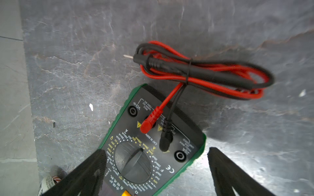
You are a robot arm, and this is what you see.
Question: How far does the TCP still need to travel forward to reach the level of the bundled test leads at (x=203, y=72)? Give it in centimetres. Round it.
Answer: It's 1 cm.

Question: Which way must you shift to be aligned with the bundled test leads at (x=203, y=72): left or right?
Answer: Going by the photo, right.

